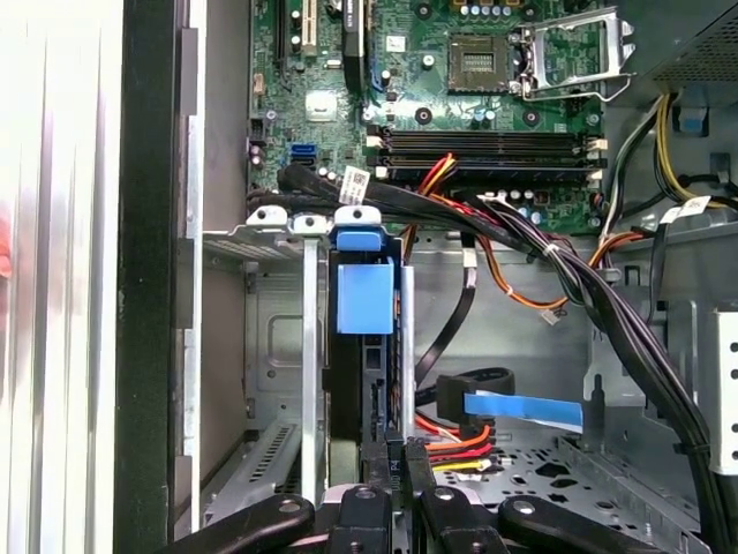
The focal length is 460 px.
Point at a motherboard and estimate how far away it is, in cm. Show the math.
Position in the image: (381, 87)
Endpoints: (250, 117), (601, 117)
Size in pixels = 601 - 250 = 351 px
Physical size ≈ 24.2 cm
Distance = focal length · physical size / size in pixels = 460 · 24.2 / 351 = 31.7 cm
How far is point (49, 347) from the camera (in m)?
0.326
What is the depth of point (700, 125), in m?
0.328
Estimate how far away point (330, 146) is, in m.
0.315
